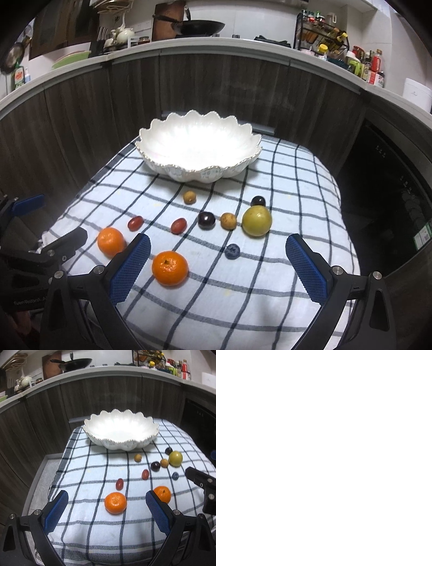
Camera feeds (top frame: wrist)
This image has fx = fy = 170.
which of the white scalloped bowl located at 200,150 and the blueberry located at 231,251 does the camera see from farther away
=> the white scalloped bowl
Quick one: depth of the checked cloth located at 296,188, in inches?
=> 13.5 inches
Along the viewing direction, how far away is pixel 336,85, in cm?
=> 47.6 centimetres
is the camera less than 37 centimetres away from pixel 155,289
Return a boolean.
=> true
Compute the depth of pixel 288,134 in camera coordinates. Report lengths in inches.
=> 27.9 inches
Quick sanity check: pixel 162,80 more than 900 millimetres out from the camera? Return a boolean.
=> false
